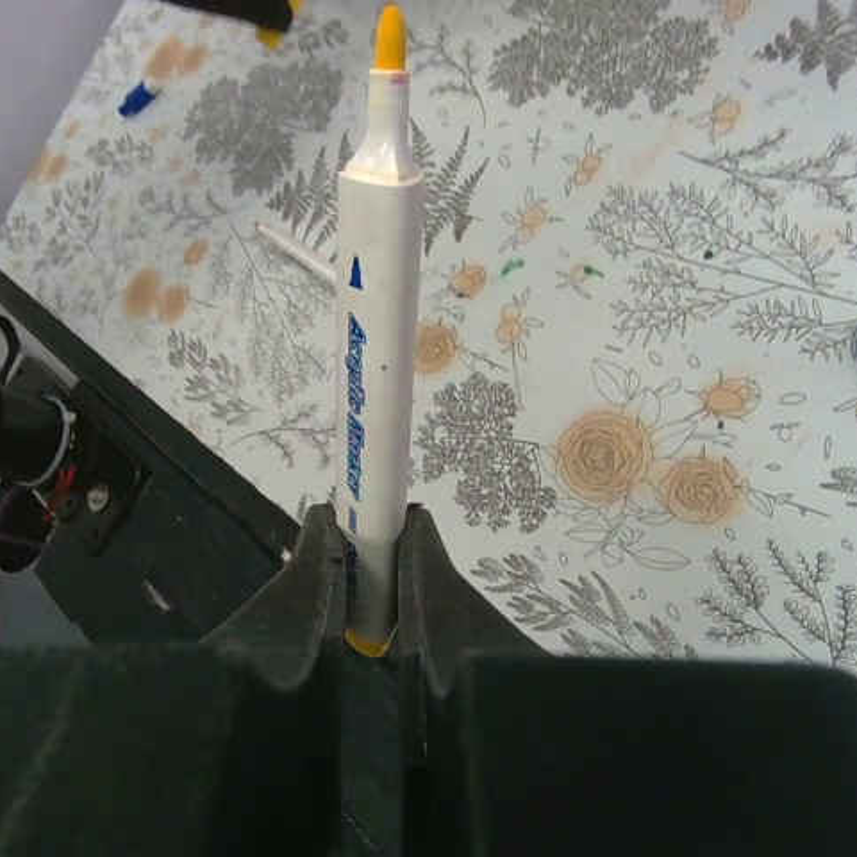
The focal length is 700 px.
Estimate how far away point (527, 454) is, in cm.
31.7
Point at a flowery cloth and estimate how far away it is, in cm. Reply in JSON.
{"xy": [682, 191], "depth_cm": 31.0}
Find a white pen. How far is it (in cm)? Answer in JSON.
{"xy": [381, 183], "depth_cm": 9.4}
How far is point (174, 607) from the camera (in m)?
0.411
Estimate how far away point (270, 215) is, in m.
0.454
